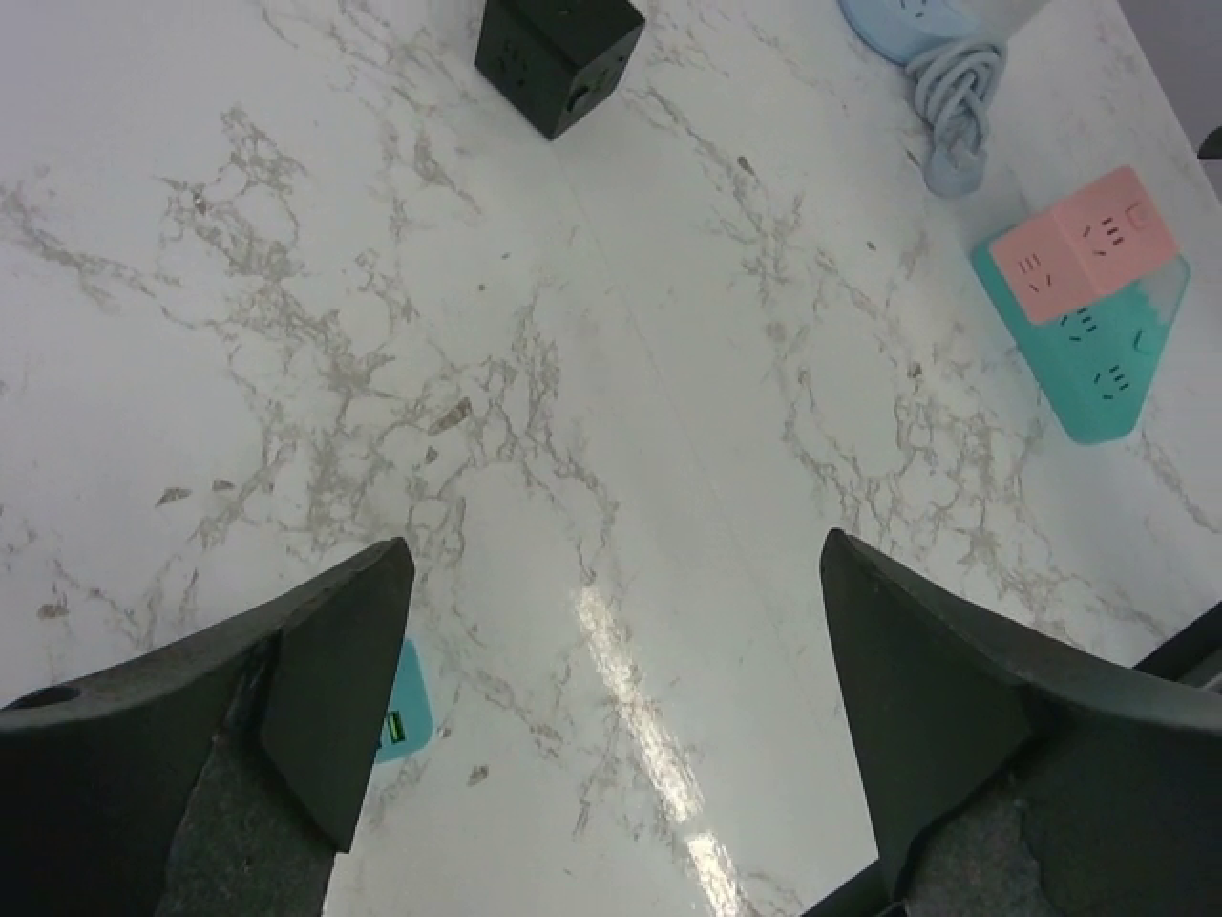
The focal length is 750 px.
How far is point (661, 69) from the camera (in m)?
0.448
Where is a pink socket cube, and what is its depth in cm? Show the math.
Pixel: (1100, 237)
Endpoints: (1058, 204), (1110, 295)
Size in the image = √((1110 − 1058)² + (295 − 204)²) = 105 px
Actual size ≈ 5.7 cm
Distance = focal length × actual size ÷ size in the image = 750 × 5.7 ÷ 105 = 40.7 cm
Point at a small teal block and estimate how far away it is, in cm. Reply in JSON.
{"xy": [1093, 358], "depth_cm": 46.4}
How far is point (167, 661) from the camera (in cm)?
8.8
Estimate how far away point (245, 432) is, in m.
0.338
